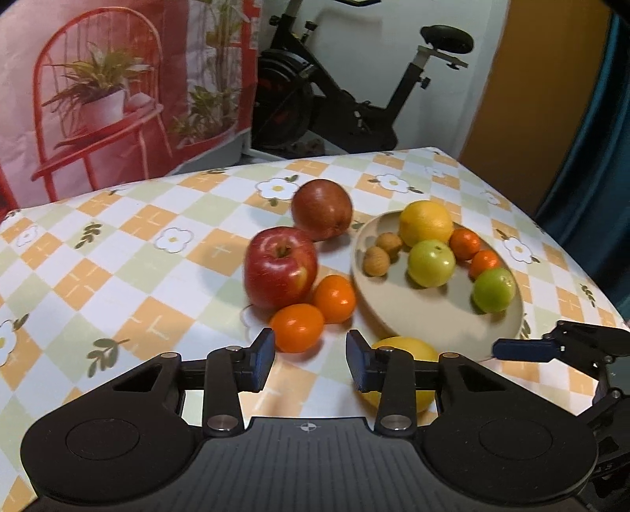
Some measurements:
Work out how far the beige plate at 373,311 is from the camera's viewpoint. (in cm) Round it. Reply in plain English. In camera coordinates, the beige plate at 373,311 has a depth of 23 centimetres.
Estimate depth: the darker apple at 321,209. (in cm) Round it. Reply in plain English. The darker apple at 321,209 appears at a camera distance of 28 centimetres.
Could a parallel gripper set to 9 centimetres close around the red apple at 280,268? yes
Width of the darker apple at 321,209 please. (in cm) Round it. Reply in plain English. The breadth of the darker apple at 321,209 is about 6 centimetres.
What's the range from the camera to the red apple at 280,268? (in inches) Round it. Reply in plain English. The red apple at 280,268 appears at a camera distance of 8 inches.
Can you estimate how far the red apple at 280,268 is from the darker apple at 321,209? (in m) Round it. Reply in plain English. The distance separating the darker apple at 321,209 and the red apple at 280,268 is roughly 0.09 metres.
